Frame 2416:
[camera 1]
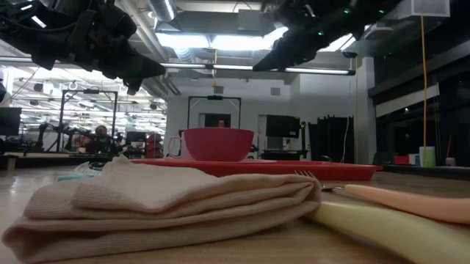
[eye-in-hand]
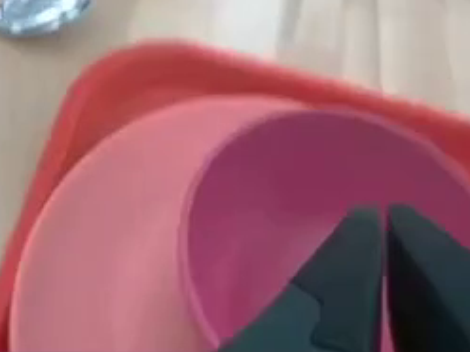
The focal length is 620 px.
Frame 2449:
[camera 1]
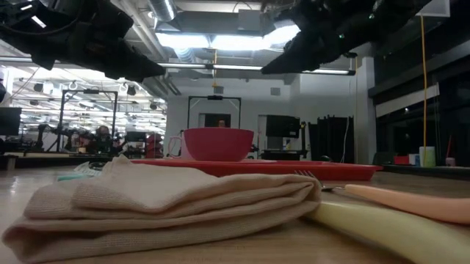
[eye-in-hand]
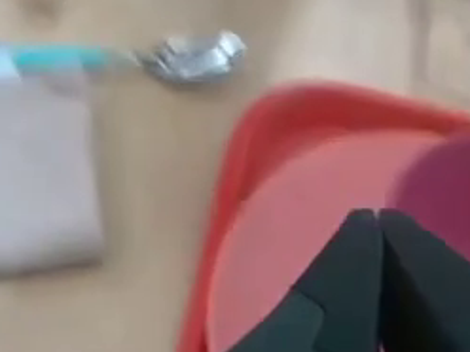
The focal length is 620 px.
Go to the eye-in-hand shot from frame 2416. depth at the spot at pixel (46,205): 29.9 cm
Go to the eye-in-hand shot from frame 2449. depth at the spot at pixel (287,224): 31.0 cm
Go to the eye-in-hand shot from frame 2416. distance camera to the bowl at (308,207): 30.7 cm
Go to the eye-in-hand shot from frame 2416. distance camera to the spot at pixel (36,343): 27.0 cm
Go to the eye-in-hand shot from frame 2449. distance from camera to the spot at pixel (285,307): 7.1 cm
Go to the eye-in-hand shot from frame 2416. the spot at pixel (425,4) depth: 49.9 cm
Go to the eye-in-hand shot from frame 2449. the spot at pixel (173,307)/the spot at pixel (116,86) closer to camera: The spot at pixel (173,307)
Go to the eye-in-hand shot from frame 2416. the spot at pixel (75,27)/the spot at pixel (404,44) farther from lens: The spot at pixel (404,44)
